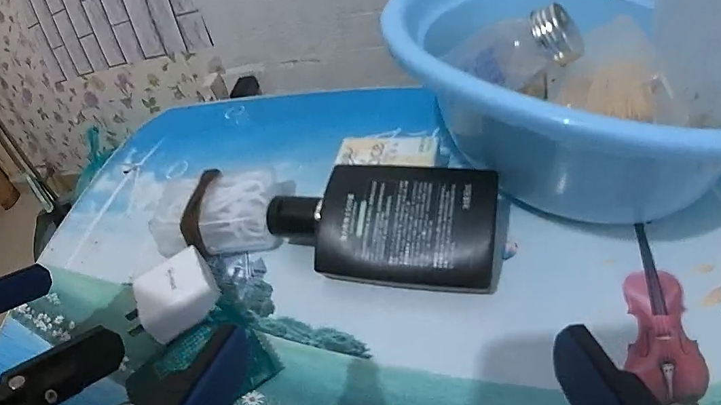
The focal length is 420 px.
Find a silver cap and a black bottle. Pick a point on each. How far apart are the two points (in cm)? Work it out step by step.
Silver cap: at (556, 30), depth ≈ 17.5 cm
Black bottle: at (386, 223), depth ≈ 20.2 cm
Gap across the image ≈ 12.2 cm
Depth gap = 20.2 − 17.5 = 2.7 cm
Total distance = √(gap across the image² + depth gap²) = √(12.2² + 2.7²) = 12.5 cm
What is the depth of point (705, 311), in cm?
16.8
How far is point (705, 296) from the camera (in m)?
0.17
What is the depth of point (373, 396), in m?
0.17
